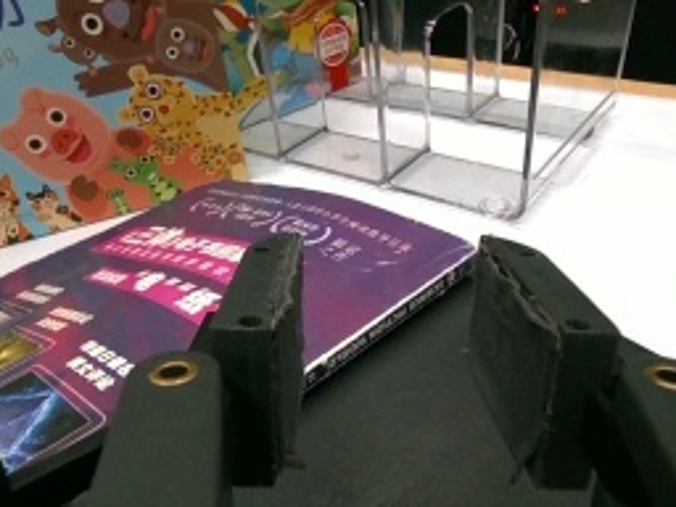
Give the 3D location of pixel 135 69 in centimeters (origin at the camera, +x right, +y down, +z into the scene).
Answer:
(-10.5, -9.6, 30.0)

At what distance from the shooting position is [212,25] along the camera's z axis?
304 millimetres

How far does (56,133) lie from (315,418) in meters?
0.229

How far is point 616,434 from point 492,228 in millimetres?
218

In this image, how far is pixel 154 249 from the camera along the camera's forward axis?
24.2cm

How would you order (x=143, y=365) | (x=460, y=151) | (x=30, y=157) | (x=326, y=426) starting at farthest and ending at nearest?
(x=460, y=151) → (x=30, y=157) → (x=326, y=426) → (x=143, y=365)

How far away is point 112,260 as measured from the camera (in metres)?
0.245

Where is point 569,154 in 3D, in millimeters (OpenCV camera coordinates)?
(129, -55, 319)

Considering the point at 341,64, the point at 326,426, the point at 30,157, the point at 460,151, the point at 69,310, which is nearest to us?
the point at 326,426

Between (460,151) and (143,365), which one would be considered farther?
(460,151)

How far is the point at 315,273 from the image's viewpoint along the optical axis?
0.193 m

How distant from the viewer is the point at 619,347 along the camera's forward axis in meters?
0.074

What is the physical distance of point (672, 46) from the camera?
1.478 meters

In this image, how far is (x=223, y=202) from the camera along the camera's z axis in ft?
0.878

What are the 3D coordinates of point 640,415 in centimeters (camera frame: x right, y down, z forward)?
(3.4, 1.9, 6.4)

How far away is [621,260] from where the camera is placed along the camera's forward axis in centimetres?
24.9

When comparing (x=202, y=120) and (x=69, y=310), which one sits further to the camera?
(x=202, y=120)

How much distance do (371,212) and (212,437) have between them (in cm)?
16.7

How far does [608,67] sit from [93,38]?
0.279 metres

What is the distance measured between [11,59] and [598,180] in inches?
11.91

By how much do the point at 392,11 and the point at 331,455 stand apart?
0.748ft

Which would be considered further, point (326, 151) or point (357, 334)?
point (326, 151)

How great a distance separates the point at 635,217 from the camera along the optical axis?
274 millimetres
